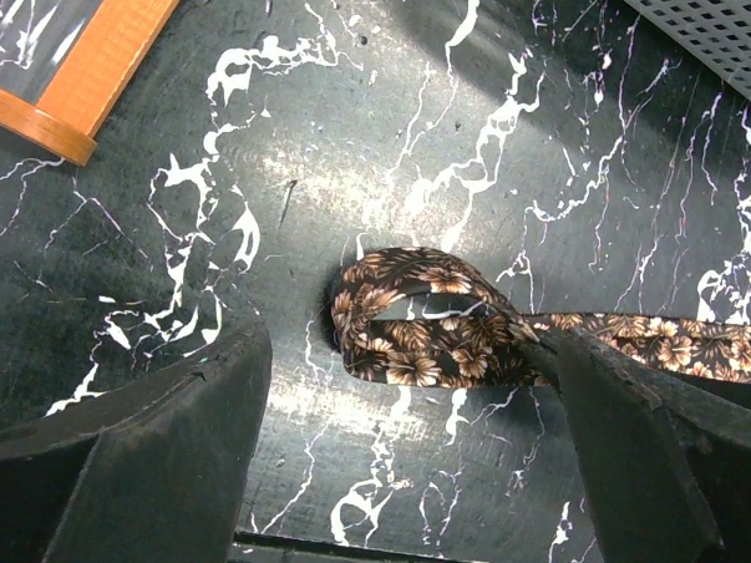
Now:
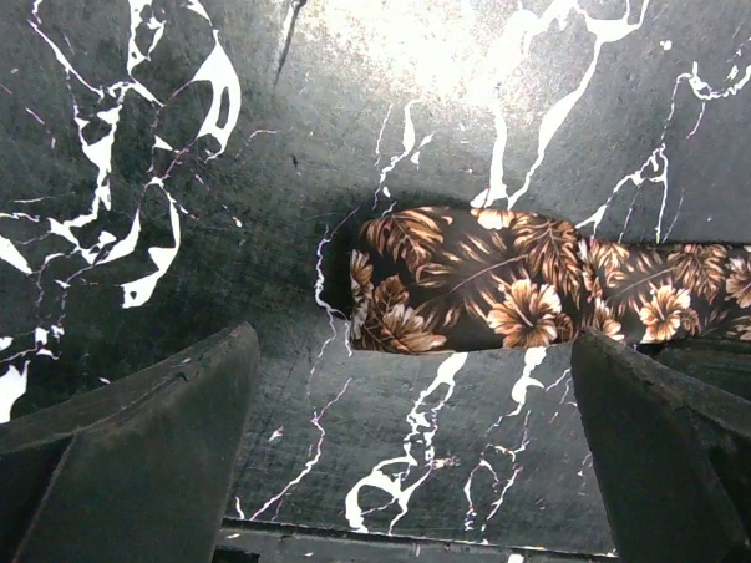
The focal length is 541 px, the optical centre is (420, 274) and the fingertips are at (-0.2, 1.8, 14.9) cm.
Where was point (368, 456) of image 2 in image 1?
[345, 479]
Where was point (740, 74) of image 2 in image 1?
[565, 205]
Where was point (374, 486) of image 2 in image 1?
[351, 504]
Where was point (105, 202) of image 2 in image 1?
[177, 302]
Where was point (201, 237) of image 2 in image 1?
[234, 322]
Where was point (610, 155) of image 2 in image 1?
[490, 258]
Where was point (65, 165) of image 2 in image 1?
[157, 280]
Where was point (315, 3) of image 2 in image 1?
[302, 183]
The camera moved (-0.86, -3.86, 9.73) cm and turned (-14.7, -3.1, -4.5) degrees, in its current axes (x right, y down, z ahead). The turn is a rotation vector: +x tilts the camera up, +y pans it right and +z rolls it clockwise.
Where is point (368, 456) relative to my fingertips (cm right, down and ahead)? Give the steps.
Match in image 1: (345, 479)
Lens distortion: small
With the camera's turn undone = (345, 479) rotated by (14.7, 3.1, 4.5) degrees = (369, 326)
Disparity in y = 326 − 456 = -130 px
Pixels from centre = 326 − 274 = 52 px
Depth = (focal length × move down − pixels from centre × move ahead) / disparity = (541 × (-3.86) − 52 × 9.73) / (-130) = (-2088.26 − 505.96) / (-130) = -2594.22 / (-130) = 20.0 cm
Right of the camera = (x − centre x) × depth / focal length = (368 − 420) × 20.0 / 541 = -1.9 cm
Down from the camera = (y − centre y) × depth / focal length = (456 − 274) × 20.0 / 541 = 6.7 cm
Offset = (right, down, depth) − fingertips = (-1.9, 6.7, 20.0) − (-0.2, 1.8, 14.9) = (-1.7, 4.9, 5.1) cm
Would closing now pinch that exact spot? no
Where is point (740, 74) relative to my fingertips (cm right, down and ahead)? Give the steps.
Match in image 1: (565, 205)
Lens distortion: small
With the camera's turn undone = (565, 205) rotated by (14.7, 3.1, 4.5) degrees = (619, 68)
Disparity in x = 619 − 740 = -121 px
Pixels from centre = 619 − 420 = 199 px
Depth = (focal length × move right − pixels from centre × move ahead) / disparity = (541 × (-0.86) − 199 × 9.73) / (-121) = (-465.26 − 1936.27) / (-121) = -2401.53 / (-121) = 19.8 cm
Right of the camera ≈ 11.9 cm
Down from the camera ≈ -7.4 cm
Offset = (right, down, depth) − fingertips = (11.9, -7.4, 19.8) − (-0.2, 1.8, 14.9) = (12.1, -9.2, 4.9) cm
Would closing now pinch that exact spot? no
